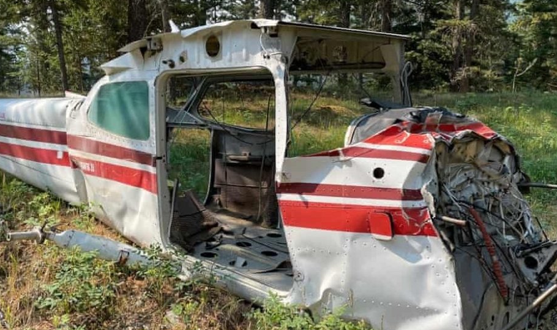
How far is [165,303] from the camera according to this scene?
145 inches

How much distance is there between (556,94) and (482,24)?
3932 mm

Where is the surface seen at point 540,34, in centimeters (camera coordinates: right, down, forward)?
(1376, -684, 2642)

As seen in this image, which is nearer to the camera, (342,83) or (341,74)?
(341,74)

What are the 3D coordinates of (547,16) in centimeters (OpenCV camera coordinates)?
(1304, -722, 2448)

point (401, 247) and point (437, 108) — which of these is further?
point (437, 108)

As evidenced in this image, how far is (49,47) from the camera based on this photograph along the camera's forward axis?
2156 cm

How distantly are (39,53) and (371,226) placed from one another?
23.8 metres

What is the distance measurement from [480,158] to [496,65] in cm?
2643

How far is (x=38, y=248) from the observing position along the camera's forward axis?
4513mm

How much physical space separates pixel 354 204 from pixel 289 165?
504 mm

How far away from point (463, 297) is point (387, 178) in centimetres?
77

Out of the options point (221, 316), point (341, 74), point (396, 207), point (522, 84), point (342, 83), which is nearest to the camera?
point (396, 207)

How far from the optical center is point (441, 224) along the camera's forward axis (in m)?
2.74

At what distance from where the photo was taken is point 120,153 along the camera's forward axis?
4.32 m

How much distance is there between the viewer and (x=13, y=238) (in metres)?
4.10

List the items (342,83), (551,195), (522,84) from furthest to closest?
(522,84) > (342,83) > (551,195)

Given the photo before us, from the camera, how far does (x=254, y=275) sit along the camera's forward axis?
3921 millimetres

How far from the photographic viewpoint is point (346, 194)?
2.91 m

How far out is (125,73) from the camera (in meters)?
4.36

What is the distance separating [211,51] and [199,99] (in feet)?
7.07

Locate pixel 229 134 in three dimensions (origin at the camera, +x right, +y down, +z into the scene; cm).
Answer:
(-60, -36, 568)

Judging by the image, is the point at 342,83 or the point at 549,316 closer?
the point at 549,316
